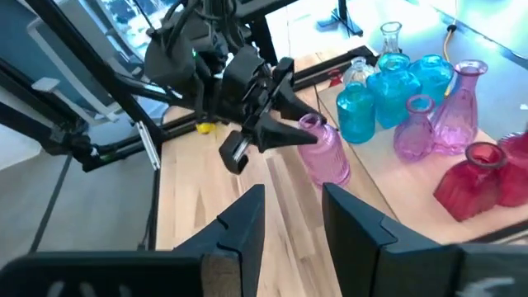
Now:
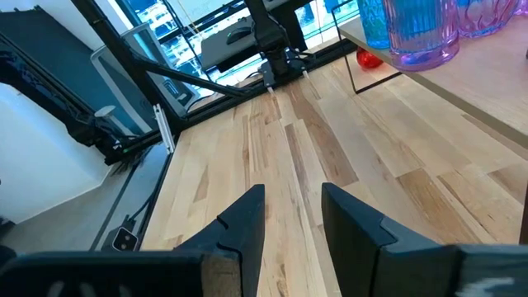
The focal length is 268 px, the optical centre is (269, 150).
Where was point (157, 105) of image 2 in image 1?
[140, 122]
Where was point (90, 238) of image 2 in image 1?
[36, 217]
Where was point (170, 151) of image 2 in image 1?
[156, 167]
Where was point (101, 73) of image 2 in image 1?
[39, 44]
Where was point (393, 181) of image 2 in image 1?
hidden
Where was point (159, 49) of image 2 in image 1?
[107, 17]
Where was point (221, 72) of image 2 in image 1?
hidden
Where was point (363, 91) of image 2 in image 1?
hidden
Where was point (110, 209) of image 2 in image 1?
[57, 184]
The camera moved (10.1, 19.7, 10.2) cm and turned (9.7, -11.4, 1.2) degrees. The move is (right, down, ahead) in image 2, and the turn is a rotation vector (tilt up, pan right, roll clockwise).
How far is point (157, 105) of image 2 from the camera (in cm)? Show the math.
Same point in image 1: (140, 122)
Lens distortion: small
With the camera's turn undone = (140, 122) rotated by (-9.7, 11.4, -1.2) degrees = (201, 170)
Shift in y = 170 - 105 = 65 px
Pixels from centre = 170 - 150 = 20 px
Depth = (focal length * move down - pixels from centre * move ahead) / shift = (268 * 19.7 - 20 * 10.2) / 65 = (5279.6 - 204) / 65 = 5075.6 / 65 = 78.1 cm
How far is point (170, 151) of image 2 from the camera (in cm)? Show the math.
Same point in image 1: (156, 167)
Lens distortion: small
With the camera's turn undone = (156, 167) rotated by (-9.7, 11.4, -1.2) degrees = (214, 213)
Shift in y = 213 - 151 = 62 px
Pixels from centre = 213 - 150 = 63 px
Depth = (focal length * move down - pixels from centre * move ahead) / shift = (268 * 19.7 - 63 * 10.2) / 62 = (5279.6 - 642.6) / 62 = 4637 / 62 = 74.8 cm
